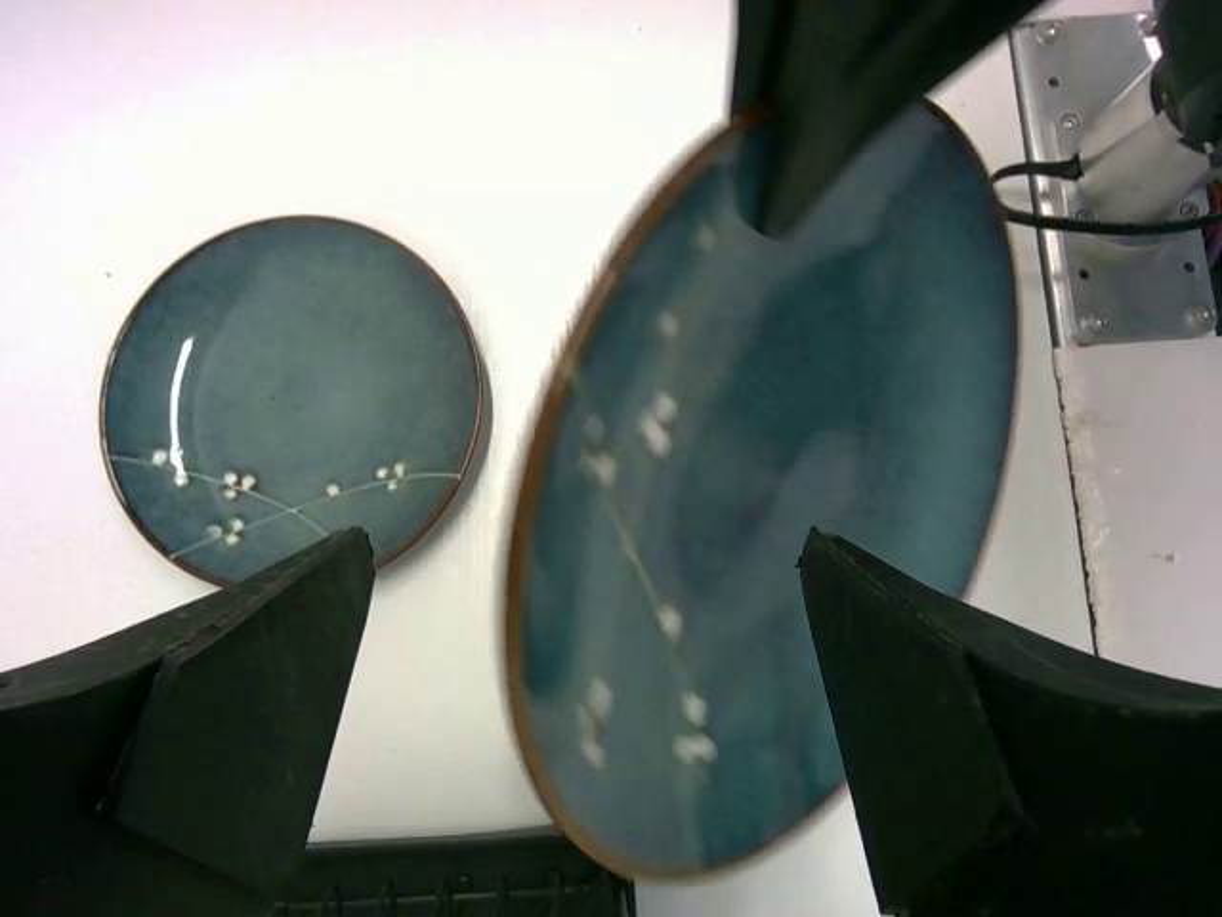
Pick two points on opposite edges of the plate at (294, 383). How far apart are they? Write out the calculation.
Physical size: about 20.9 cm
Opposite edges: (101, 418), (479, 375)
Size in pixels = sqrt((479 - 101)^2 + (418 - 375)^2) = 380 px
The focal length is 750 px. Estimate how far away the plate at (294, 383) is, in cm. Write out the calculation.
Depth = focal length * physical size / size in pixels = 750 * 20.9 / 380 = 41.2 cm
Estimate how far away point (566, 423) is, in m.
0.14
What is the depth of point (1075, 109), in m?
0.43
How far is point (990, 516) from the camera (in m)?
0.26
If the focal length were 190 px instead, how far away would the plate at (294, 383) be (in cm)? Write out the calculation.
Depth = focal length * physical size / size in pixels = 190 * 20.9 / 380 = 10.4 cm
